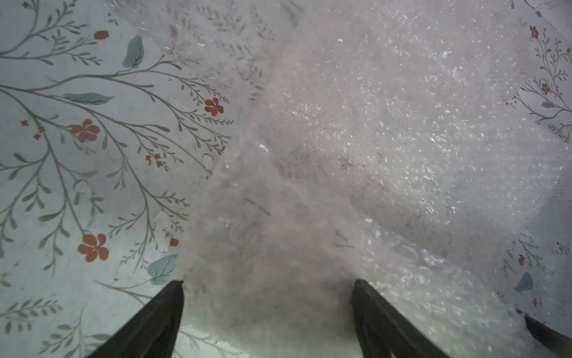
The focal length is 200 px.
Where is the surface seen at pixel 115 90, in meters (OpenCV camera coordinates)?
(-0.117, -0.060, 0.147)

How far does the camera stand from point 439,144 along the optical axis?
203 millimetres

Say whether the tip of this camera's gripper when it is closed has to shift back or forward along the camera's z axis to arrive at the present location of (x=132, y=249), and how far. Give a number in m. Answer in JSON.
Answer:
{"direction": "forward", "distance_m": 0.046}

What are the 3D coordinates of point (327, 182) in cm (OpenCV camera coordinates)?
(4.7, 0.4, 17.5)

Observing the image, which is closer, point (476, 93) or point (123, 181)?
point (123, 181)

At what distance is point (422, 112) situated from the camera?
7.97 inches

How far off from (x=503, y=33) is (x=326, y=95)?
251mm

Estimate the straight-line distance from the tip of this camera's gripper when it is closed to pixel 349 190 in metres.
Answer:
0.114

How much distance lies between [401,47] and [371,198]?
0.493 ft

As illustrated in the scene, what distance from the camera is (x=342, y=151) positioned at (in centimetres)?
18.0

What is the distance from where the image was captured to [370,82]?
0.192m

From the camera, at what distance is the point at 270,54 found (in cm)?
17.5

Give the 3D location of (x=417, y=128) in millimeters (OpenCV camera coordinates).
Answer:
(144, -46, 199)

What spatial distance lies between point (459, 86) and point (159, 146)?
303 millimetres

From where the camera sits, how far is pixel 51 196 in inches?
5.27

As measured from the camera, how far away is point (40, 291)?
0.128 meters

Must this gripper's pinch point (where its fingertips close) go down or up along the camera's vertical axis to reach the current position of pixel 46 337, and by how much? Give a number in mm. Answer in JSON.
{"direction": "down", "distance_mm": 45}

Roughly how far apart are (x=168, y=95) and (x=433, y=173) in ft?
0.823

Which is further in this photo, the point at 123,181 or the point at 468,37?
the point at 468,37

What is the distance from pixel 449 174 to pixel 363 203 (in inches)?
4.12

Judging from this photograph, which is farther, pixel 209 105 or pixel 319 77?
pixel 319 77

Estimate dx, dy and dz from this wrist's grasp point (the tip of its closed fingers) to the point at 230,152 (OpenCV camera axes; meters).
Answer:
(-0.036, -0.070, 0.067)

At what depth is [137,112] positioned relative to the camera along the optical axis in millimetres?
149

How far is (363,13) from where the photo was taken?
7.78 inches

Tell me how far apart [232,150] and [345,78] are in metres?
0.123
